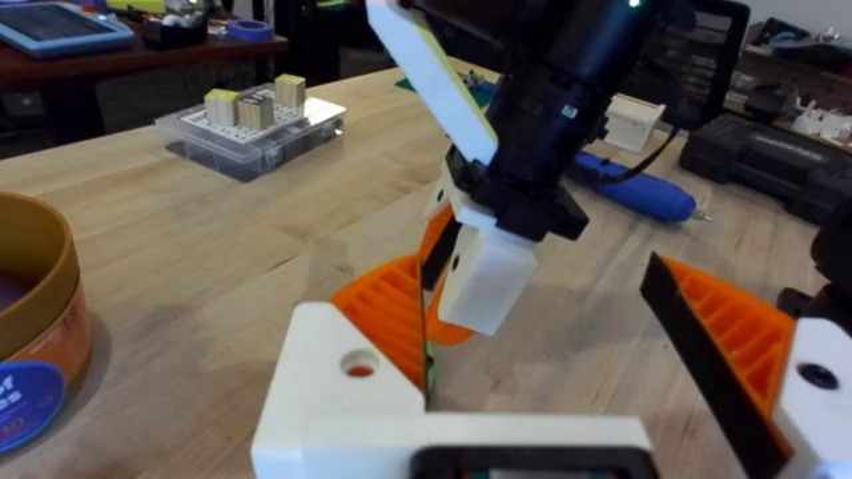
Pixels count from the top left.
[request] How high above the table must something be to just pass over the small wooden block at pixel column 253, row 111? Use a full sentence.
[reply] Measured up from the table, the highest point of the small wooden block at pixel column 253, row 111 is at 6.3cm.
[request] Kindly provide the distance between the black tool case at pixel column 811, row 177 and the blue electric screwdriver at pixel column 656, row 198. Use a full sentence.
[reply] The real-world distance between the black tool case at pixel column 811, row 177 and the blue electric screwdriver at pixel column 656, row 198 is approximately 25.0cm.
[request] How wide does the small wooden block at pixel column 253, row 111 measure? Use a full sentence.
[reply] The breadth of the small wooden block at pixel column 253, row 111 is about 4.0cm.
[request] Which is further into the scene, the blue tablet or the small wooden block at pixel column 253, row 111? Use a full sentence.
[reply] In this photo, of the blue tablet and the small wooden block at pixel column 253, row 111, the more distant one is the blue tablet.
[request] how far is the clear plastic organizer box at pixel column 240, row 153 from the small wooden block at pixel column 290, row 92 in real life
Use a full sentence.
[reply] Going straight from the small wooden block at pixel column 290, row 92 to the clear plastic organizer box at pixel column 240, row 153 covers 12.2cm.
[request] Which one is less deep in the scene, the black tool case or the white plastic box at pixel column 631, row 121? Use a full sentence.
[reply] In the comparison between the black tool case and the white plastic box at pixel column 631, row 121, the closer to the camera is the black tool case.
